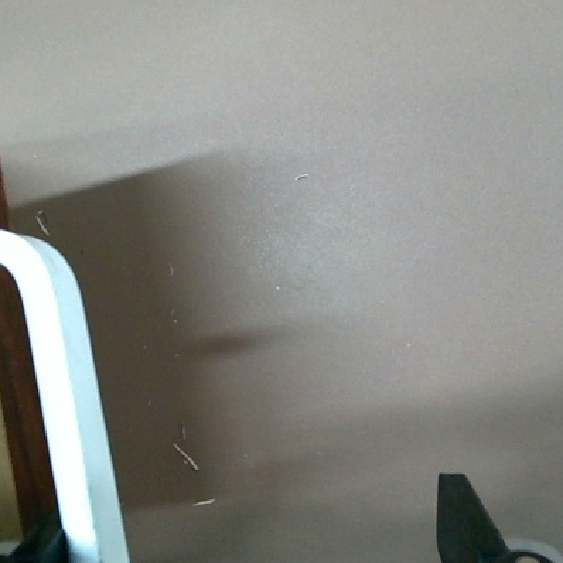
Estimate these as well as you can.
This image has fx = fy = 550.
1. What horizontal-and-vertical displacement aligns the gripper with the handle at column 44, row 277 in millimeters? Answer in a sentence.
Jog 50 millimeters to the left and 66 millimeters up.
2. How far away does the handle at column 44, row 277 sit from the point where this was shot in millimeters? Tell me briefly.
Around 123 millimeters.
